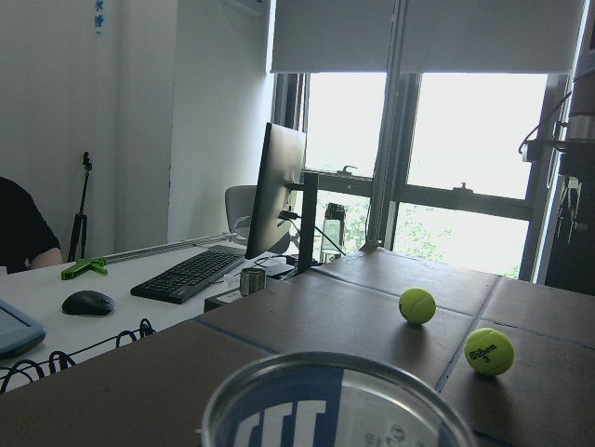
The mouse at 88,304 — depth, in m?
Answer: 0.950 m
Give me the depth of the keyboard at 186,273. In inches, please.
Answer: 48.4 in
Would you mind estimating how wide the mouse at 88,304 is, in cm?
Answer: 5.7 cm
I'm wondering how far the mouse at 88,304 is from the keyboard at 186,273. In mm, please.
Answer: 316 mm
